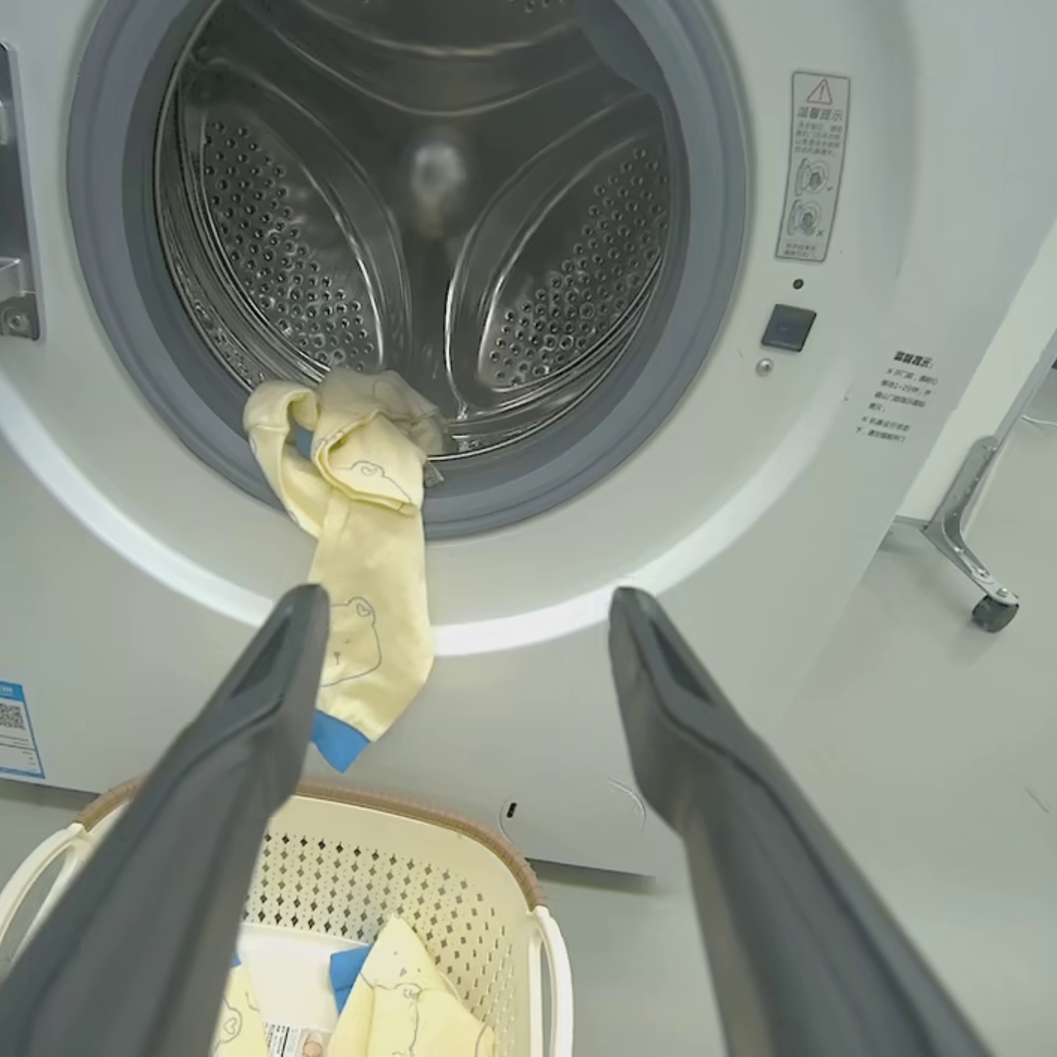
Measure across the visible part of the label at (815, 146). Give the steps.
Physical size ≈ 8.3 cm
Opposite edges: (805, 261), (822, 73)
Size in the image = √((822 − 805)² + (261 − 73)²) = 189 px
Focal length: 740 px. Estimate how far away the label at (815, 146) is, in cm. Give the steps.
Depth = focal length × physical size / size in the image = 740 × 8.3 / 189 = 32.5 cm
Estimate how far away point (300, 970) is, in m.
0.519
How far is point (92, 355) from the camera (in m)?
0.404
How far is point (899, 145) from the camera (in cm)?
32.7
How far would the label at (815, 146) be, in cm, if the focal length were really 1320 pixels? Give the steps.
Depth = focal length × physical size / size in the image = 1320 × 8.3 / 189 = 58.0 cm
